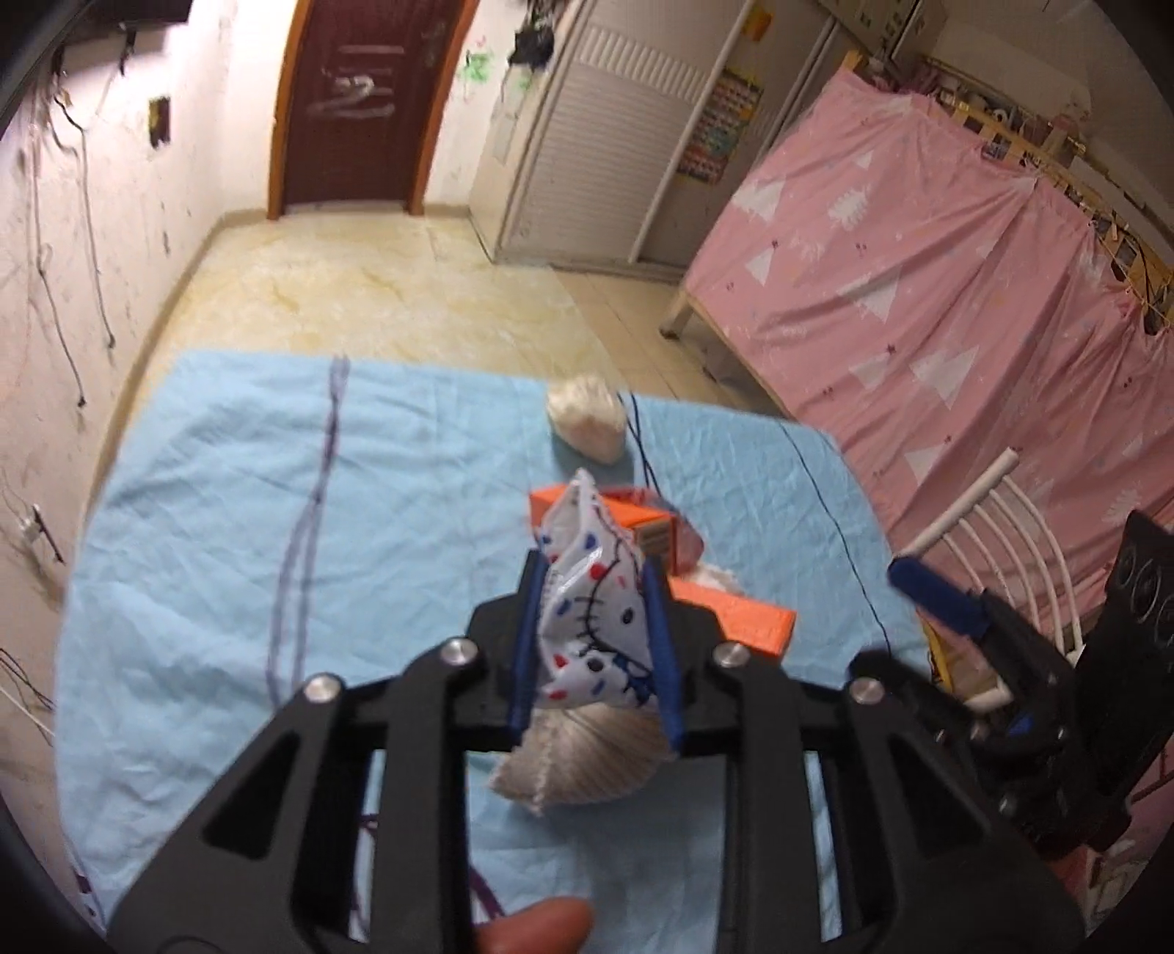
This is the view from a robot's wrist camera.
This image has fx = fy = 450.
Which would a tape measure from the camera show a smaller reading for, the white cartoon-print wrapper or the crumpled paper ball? the white cartoon-print wrapper
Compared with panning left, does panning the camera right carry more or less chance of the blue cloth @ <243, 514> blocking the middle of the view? less
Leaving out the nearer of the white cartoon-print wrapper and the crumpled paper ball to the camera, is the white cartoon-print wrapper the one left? no
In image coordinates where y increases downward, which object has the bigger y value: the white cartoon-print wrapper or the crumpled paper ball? the white cartoon-print wrapper
